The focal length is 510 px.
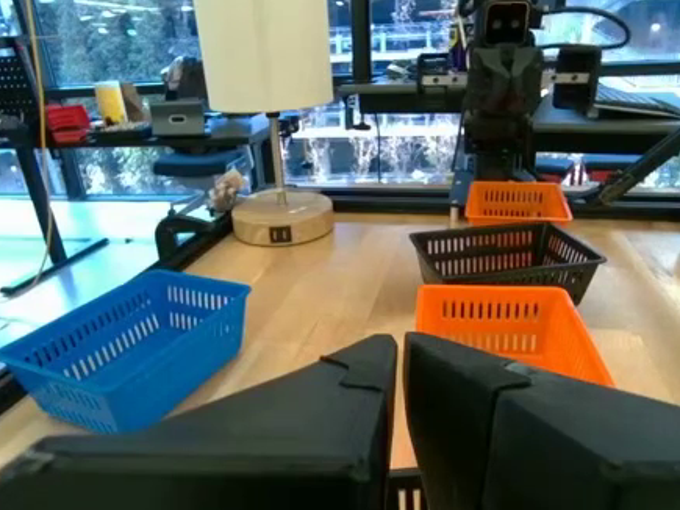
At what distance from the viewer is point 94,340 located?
0.435m

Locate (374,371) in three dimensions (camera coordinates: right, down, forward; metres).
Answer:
(0.006, 0.019, 0.081)

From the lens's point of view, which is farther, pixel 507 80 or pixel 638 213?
pixel 638 213

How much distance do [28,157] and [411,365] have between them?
2.556 m

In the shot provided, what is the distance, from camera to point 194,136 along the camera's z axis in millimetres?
2015

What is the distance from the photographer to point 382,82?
1186mm

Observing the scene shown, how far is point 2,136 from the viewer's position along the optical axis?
2.050 metres

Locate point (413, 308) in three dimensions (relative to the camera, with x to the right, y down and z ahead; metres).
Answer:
(0.074, 0.054, 0.504)

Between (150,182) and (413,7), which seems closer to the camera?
(413,7)

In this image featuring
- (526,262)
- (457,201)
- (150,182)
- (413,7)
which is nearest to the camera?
(526,262)

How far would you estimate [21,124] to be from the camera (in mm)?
2034

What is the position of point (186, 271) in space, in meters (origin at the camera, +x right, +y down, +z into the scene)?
(-0.188, 0.021, 0.628)

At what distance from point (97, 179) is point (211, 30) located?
357.2 centimetres

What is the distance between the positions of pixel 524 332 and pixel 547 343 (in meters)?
0.020

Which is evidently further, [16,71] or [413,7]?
[413,7]

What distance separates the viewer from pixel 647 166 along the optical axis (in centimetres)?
68.4

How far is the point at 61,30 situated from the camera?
10.781 feet

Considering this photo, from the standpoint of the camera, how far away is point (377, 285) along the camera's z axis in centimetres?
56.0

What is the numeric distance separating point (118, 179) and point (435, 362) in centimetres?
404.1

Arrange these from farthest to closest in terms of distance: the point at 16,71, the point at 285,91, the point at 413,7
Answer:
the point at 413,7, the point at 16,71, the point at 285,91

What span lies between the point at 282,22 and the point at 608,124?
0.716 meters

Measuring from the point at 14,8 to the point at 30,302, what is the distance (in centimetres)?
183.0

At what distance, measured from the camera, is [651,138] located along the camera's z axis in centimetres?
97.3
